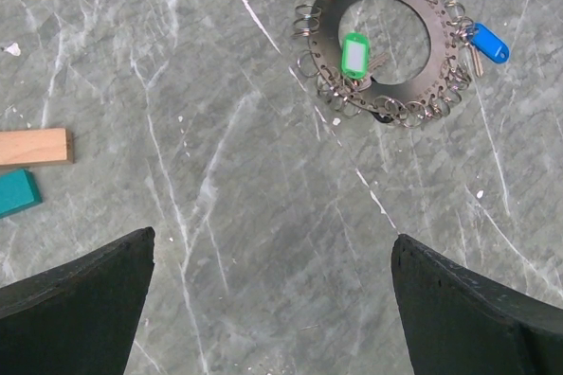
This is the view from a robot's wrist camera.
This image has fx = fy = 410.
In gripper-forward terms, how far away is the green tag from the tips in millimetres?
Answer: 242 millimeters
How deep is the blue key at (485, 41) relative to the fingertips, in the gripper's pointing direction in millimetres?
Answer: 269 millimeters
Tell me the sideways distance I'd have to cover to line up with the blue key at (485, 41). Measure in millimetres.
Answer: right: 187 millimeters
The green tag, left of the hand or right of it?
Answer: right
